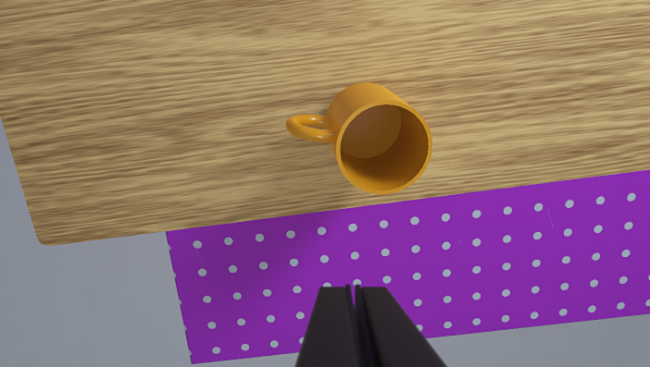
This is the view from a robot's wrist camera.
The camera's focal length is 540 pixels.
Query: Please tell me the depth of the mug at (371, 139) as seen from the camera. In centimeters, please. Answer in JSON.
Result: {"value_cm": 49}
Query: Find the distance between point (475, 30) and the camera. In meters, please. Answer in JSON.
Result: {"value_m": 0.47}
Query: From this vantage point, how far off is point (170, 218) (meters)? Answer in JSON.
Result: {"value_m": 0.50}
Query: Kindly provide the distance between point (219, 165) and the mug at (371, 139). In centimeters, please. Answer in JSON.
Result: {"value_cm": 14}
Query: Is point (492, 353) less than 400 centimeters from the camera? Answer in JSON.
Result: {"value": true}
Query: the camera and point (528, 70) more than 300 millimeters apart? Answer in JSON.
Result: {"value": true}
